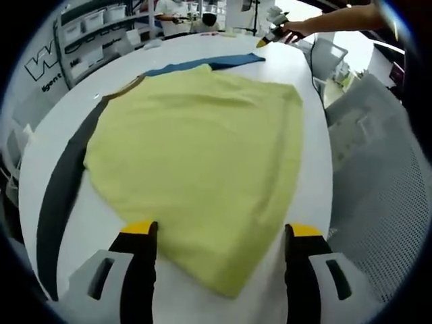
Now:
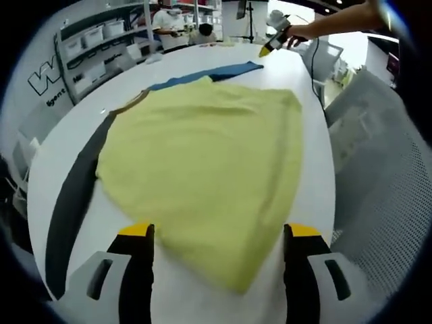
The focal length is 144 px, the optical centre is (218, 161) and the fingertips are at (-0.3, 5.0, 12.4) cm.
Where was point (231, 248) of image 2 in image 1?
[224, 248]
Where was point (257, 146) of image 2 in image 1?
[256, 140]
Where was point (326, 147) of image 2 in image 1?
[325, 145]
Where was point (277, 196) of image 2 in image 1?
[274, 195]
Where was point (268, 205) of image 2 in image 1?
[265, 203]
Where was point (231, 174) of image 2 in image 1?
[227, 169]
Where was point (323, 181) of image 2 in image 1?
[321, 180]
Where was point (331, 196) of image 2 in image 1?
[328, 196]
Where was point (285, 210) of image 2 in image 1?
[283, 209]
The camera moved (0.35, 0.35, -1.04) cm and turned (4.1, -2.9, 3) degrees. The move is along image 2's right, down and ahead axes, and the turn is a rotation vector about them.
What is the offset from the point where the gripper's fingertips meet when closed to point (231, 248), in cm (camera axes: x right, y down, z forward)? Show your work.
Same point in image 1: (224, 248)
Lens distortion: large, but it has little effect on this depth
With the camera's turn undone = (224, 248) rotated by (-4.1, 2.9, -3) degrees = (237, 262)
Disparity in y = 262 - 248 = 14 px
Pixels from centre = 262 - 161 = 101 px
Depth = (focal length * move down - pixels from centre * move ahead) / disparity = (144 * 0.35 - 101 * (-1.04)) / 14 = (50.4 - (-105.04)) / 14 = 155.44 / 14 = 11.1 cm
Right of the camera: about 1.1 cm
Down from the camera: about 7.7 cm
From the fingertips = (right, down, depth) - fingertips = (1.1, 7.7, 11.1) - (-0.3, 5.0, 12.4) = (1.4, 2.7, -1.3) cm
Would the fingertips close on that exact spot? no
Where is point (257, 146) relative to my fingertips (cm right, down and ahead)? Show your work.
Same point in image 1: (256, 140)
Lens distortion: small
With the camera's turn undone = (256, 140) rotated by (-4.1, 2.9, -3) degrees = (263, 148)
Disparity in x = 263 - 257 = 6 px, too small to triangulate
Depth by eye: about 18.4 cm
Right of the camera = (x - centre x) * depth / focal length = (257 - 218) * 18.4 / 144 = 5.0 cm
Down from the camera = (y - centre y) * depth / focal length = (146 - 161) * 18.4 / 144 = -1.9 cm
From the fingertips = (right, down, depth) - fingertips = (5.0, -1.9, 18.4) - (-0.3, 5.0, 12.4) = (5.3, -6.9, 6.0) cm
Would the fingertips close on that exact spot? no
